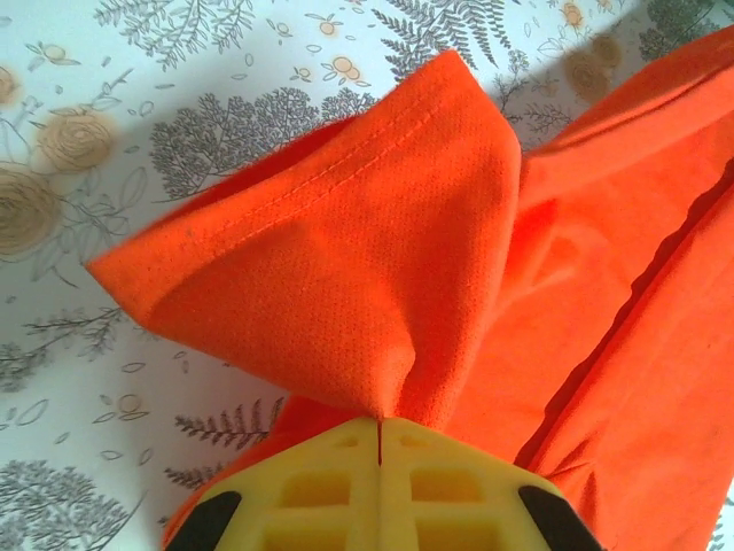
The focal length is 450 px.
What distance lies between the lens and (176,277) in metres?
0.12

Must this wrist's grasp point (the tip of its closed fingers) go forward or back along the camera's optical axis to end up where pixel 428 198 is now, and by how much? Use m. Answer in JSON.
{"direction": "forward", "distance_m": 0.035}

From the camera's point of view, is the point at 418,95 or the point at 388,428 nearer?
the point at 388,428

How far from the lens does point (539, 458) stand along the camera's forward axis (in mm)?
229

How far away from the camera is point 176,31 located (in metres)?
0.22

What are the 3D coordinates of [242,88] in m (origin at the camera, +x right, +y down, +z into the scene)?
(-0.066, -0.096, 0.228)

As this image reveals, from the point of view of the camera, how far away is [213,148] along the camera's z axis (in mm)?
215

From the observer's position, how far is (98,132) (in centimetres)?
19.7

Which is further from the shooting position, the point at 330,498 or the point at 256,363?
the point at 256,363

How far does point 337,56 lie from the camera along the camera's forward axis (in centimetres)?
25.4

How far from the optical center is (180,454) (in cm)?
17.9

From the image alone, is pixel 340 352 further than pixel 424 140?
No

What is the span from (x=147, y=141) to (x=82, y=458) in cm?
13.6

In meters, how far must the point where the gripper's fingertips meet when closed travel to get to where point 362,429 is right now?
0.01

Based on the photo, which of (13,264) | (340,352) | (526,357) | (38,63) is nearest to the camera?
(340,352)

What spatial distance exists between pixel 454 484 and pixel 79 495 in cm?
16.0

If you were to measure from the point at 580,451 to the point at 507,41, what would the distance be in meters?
0.27

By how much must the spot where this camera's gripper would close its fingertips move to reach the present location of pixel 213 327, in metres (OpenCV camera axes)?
(-0.043, -0.021, 0.025)

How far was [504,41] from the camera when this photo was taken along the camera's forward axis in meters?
0.31

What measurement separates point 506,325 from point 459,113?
14.8cm

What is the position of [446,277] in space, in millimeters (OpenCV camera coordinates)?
(21, 0, 123)

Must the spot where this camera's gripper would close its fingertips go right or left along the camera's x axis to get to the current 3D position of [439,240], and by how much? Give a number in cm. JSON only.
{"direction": "right", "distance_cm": 1.8}

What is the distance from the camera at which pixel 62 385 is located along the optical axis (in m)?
0.17

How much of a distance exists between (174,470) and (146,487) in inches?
0.45

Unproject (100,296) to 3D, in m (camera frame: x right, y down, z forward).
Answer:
(-0.111, 0.008, 0.182)

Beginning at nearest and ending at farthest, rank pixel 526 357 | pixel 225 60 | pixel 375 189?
pixel 375 189 < pixel 225 60 < pixel 526 357

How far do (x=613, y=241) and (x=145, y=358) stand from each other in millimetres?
283
